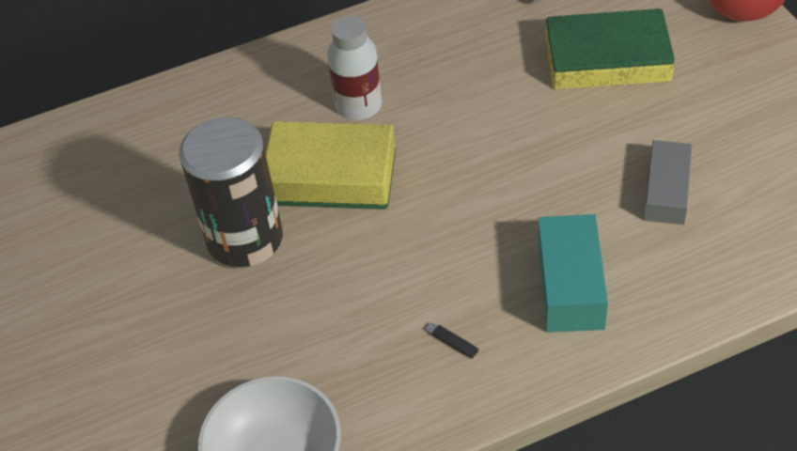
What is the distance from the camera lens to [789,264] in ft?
3.33

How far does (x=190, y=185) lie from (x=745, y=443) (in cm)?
114.5

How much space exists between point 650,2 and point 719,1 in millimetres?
78

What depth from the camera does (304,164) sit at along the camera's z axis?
107.3cm

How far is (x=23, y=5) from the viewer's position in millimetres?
2565

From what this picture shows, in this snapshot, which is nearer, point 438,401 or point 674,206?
point 438,401

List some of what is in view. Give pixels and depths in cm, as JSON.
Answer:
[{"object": "can", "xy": [232, 191], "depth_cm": 97.0}, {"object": "sponge", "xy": [331, 164], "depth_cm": 107.1}]

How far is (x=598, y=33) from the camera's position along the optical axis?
45.60 inches

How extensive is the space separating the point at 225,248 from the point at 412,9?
0.35 metres

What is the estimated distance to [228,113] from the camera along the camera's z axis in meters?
1.17

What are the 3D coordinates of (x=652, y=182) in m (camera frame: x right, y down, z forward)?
(0.213, -0.036, 1.049)

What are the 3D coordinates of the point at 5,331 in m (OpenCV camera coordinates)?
(-0.324, 0.087, 1.028)

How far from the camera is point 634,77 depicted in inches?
45.08

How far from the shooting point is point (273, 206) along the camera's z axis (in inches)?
40.26

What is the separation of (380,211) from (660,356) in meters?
0.27

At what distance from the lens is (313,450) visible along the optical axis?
934mm

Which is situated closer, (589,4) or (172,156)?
(172,156)

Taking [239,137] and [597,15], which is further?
[597,15]
